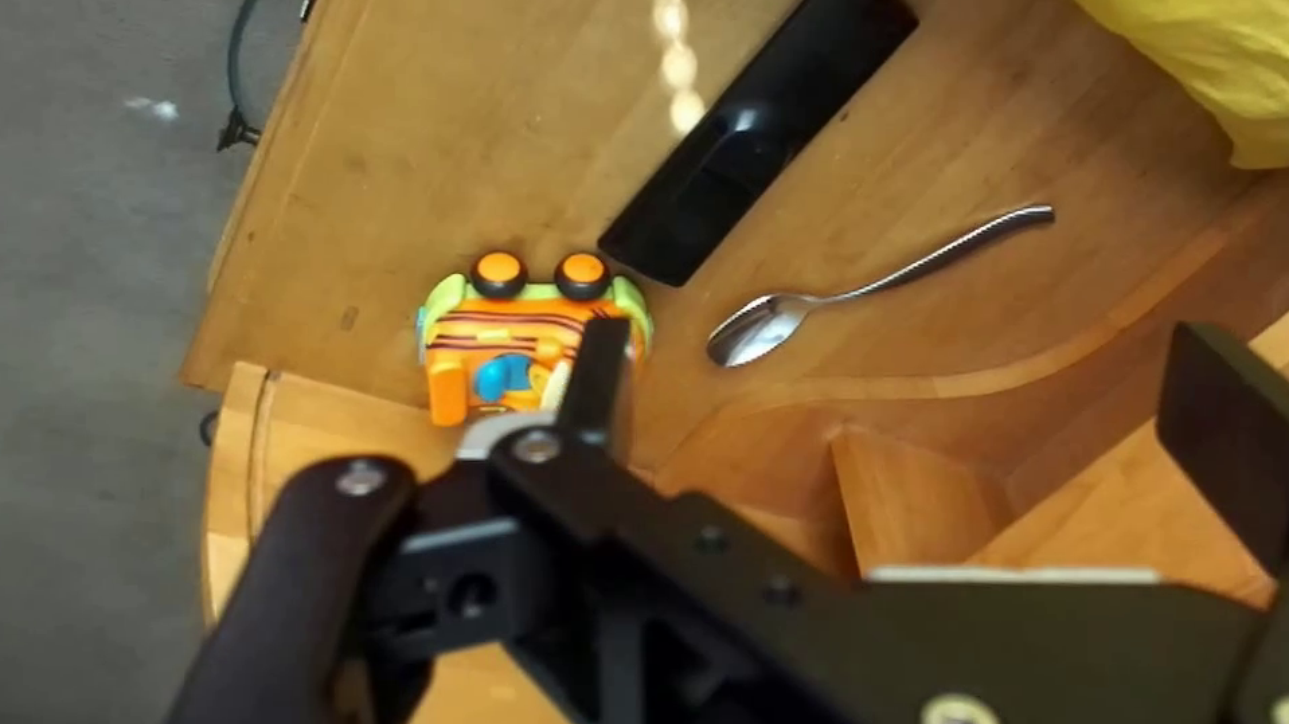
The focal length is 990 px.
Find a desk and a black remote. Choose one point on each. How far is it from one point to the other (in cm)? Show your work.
Desk: at (446, 112), depth ≈ 45.9 cm
Black remote: at (766, 125), depth ≈ 46.6 cm
Gap in the image plane ≈ 14.9 cm
Depth gap = 46.6 - 45.9 = 0.7 cm
Straight-line distance = √(gap in the image plane² + depth gap²) = √(14.9² + 0.7²) = 14.9 cm
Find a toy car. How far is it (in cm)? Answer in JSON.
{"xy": [524, 337], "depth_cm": 50.0}
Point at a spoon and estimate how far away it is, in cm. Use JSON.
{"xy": [758, 328], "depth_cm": 56.6}
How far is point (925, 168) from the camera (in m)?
0.517
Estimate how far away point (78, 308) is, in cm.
149.8
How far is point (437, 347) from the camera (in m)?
0.499
